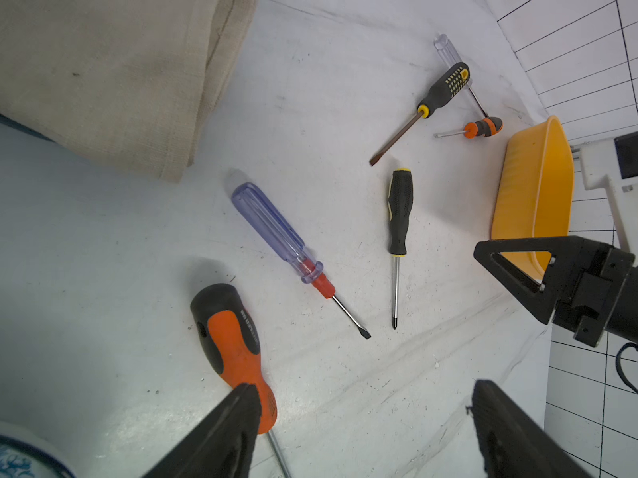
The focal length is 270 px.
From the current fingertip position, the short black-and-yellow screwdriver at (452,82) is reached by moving 11.3 centimeters right, 10.0 centimeters up and 29.5 centimeters forward.
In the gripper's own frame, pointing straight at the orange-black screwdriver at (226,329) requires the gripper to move down.
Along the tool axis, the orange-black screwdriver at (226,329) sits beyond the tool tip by 5.5 centimeters.
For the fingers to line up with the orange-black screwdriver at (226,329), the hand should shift 7.5 centimeters left.
